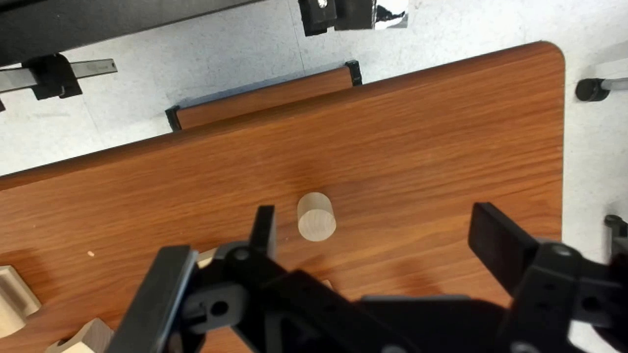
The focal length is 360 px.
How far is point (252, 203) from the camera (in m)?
0.298
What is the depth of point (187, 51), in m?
0.960
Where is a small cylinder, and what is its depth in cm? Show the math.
Position in the image: (315, 212)
Edges: (309, 193), (321, 240)
Size in pixels = √((321 − 309)² + (240 − 193)²) = 49 px
Physical size ≈ 4.0 cm
Depth = focal length × physical size / size in pixels = 360 × 4.0 / 49 = 29.4 cm
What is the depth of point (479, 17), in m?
0.961
